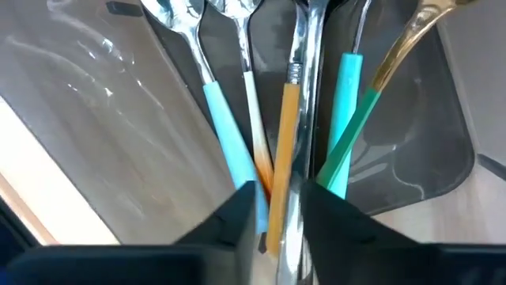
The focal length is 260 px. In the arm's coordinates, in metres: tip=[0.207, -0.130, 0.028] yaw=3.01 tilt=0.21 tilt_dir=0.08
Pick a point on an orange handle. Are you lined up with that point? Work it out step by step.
Orange handle: pixel (284, 142)
Where the gripper would land: (281, 180)
Gap right in the picture ≈ 0.000 m
Gap up in the picture ≈ 0.016 m
Picture right, in the arm's axes = (cos(yaw), sin(yaw)) = (cos(3.01), sin(3.01)) = (-0.991, 0.131)
Picture up, in the arm's axes = (-sin(yaw), cos(yaw)) = (-0.131, -0.991)
Move = gap right × picture right + gap up × picture up = 0.000 × (-0.991, 0.131) + 0.016 × (-0.131, -0.991) = (-0.002, -0.016) m
New position = tip + move = (0.207, -0.130) + (-0.002, -0.016) = (0.205, -0.146) m
Length of the move = √((-0.002)² + (-0.016)²) = 0.016 m
Lined up (within 0.02 m)? 0.016 < 0.02, so yes
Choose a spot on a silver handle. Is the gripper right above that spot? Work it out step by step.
Silver handle: pixel (303, 119)
Where the gripper would land: (281, 180)
Gap right in the picture ≈ 0.007 m
Gap up in the picture ≈ 0.027 m
Picture right, in the arm's axes = (cos(yaw), sin(yaw)) = (cos(3.01), sin(3.01)) = (-0.991, 0.131)
Picture up, in the arm's axes = (-sin(yaw), cos(yaw)) = (-0.131, -0.991)
Move = gap right × picture right + gap up × picture up = 0.007 × (-0.991, 0.131) + 0.027 × (-0.131, -0.991) = (-0.010, -0.026) m
New position = tip + move = (0.207, -0.130) + (-0.010, -0.026) = (0.197, -0.156) m
Length of the move = √((-0.010)² + (-0.026)²) = 0.028 m
Lined up (within 0.02 m)? 0.028 ≥ 0.02, so no
